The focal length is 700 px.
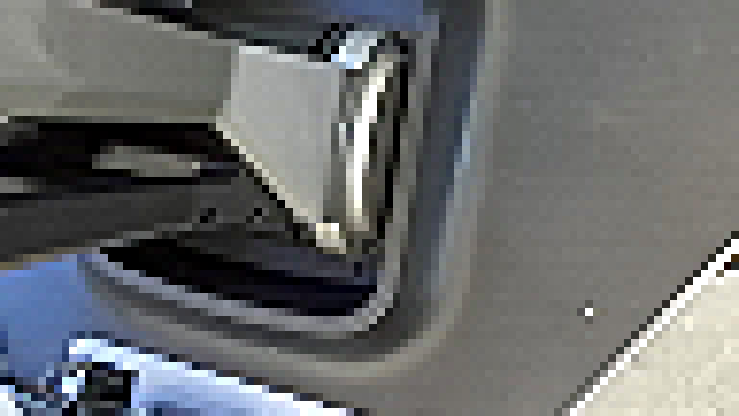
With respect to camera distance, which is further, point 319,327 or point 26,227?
point 319,327

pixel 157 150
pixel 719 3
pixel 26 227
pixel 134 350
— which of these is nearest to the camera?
pixel 26 227

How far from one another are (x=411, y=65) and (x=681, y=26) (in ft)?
0.524

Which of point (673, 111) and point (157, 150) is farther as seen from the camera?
point (673, 111)

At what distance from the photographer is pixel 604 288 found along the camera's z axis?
41.8cm

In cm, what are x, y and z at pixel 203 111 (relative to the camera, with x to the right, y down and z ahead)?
(-6.2, -3.6, 26.0)

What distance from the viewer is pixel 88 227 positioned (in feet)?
0.717

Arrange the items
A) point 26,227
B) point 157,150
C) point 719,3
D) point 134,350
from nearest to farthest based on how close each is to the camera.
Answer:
point 26,227, point 157,150, point 719,3, point 134,350

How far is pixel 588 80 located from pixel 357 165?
0.160 m

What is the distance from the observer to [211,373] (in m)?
0.528

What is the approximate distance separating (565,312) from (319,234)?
0.167 meters

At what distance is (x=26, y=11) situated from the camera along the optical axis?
0.579 feet

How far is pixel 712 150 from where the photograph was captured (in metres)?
0.399

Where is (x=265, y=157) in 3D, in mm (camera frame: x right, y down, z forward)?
(-44, -22, 299)

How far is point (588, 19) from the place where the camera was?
1.343ft

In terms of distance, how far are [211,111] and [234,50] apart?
29 millimetres

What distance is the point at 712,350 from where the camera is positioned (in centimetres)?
62.6

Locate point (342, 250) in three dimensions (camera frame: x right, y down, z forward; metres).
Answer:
(-0.014, 0.022, 0.364)

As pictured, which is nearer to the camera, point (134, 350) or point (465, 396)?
point (465, 396)

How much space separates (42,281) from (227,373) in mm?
162

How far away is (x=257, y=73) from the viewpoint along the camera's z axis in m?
0.290

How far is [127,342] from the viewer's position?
553 millimetres

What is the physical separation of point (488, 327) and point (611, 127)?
14.4cm
